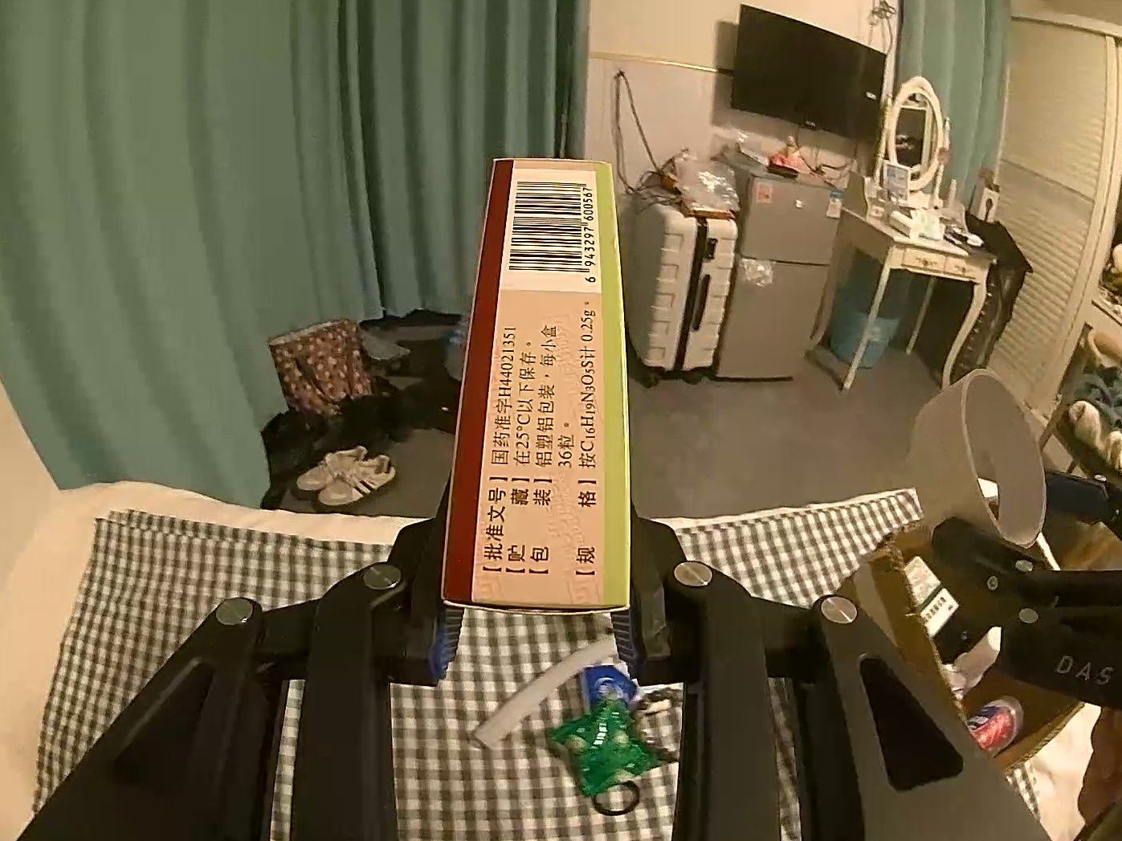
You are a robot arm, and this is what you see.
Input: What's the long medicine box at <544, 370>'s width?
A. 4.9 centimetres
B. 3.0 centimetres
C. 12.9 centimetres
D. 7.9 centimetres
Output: B
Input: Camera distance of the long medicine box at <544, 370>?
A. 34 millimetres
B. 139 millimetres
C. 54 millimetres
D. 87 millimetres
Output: D
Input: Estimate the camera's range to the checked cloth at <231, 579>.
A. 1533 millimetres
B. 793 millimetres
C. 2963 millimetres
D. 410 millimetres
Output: D
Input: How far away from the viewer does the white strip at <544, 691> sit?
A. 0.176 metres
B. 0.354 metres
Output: B
